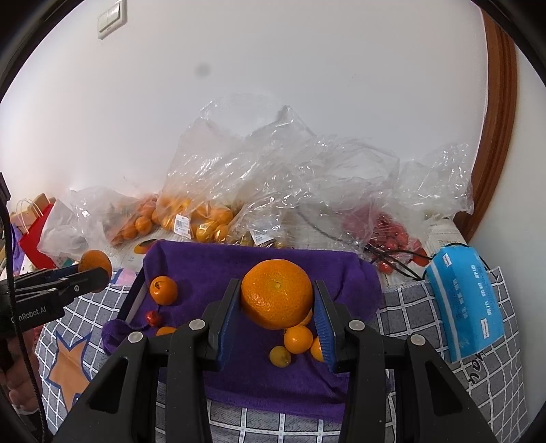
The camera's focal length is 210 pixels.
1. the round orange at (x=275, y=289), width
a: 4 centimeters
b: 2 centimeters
a
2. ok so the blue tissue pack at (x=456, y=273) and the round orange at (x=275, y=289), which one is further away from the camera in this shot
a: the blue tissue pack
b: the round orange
a
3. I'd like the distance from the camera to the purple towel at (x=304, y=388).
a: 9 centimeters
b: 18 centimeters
b
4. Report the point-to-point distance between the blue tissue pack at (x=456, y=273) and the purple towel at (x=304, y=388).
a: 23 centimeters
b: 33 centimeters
a
